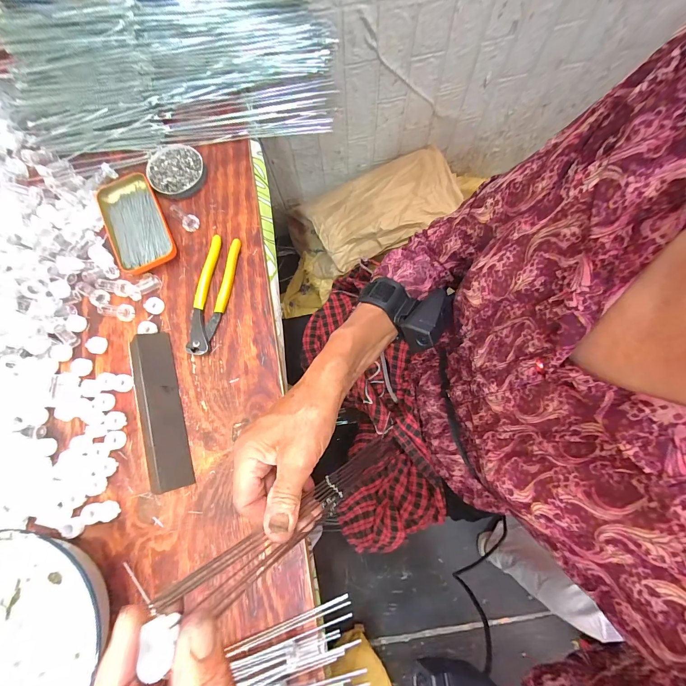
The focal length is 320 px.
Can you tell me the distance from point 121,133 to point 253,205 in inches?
9.64

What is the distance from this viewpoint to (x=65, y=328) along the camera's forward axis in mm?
427

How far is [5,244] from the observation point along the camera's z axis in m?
0.431

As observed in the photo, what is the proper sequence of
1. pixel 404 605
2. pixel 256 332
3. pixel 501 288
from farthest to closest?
pixel 404 605, pixel 256 332, pixel 501 288

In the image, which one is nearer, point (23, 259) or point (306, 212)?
point (23, 259)

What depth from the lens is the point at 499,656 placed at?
0.936 m

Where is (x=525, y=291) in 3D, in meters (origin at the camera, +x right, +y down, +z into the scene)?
(0.126, -0.036, 0.221)

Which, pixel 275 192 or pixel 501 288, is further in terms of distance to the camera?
pixel 275 192

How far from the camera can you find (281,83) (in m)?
0.506

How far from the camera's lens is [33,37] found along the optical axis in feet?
1.525

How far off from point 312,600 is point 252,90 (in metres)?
0.723

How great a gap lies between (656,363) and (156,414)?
452mm

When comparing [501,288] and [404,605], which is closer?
[501,288]

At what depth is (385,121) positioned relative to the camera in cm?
85.6

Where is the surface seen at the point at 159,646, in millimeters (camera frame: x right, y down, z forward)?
(-85, 140, 147)

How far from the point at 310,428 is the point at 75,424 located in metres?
0.348

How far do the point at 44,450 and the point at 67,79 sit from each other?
0.536 metres

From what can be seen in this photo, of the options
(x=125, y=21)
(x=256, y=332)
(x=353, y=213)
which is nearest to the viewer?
(x=256, y=332)

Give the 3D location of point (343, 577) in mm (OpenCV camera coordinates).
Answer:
(2, 748, 1015)

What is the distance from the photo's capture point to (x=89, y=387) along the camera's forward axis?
0.407 m

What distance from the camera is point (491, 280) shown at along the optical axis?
0.820 feet

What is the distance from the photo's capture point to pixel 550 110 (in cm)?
90.1

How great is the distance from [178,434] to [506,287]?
39.4 cm
